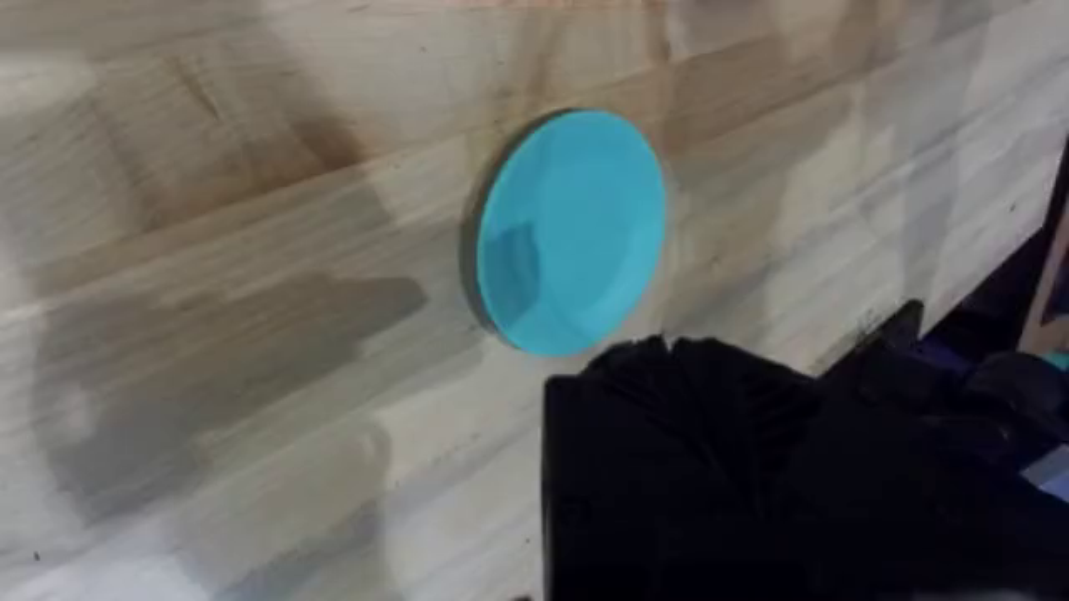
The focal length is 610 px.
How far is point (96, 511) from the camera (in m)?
0.196
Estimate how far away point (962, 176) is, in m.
0.589
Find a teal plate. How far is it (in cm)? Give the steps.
Position in the image: (570, 232)
Edges: (501, 338), (630, 124)
Size in the image = sqrt((630 - 501)^2 + (338 - 124)^2) = 250 px
Physical size: about 11.5 cm
Distance from the camera = focal length * physical size / size in the image = 610 * 11.5 / 250 = 28.1 cm
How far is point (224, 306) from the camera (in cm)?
20.2
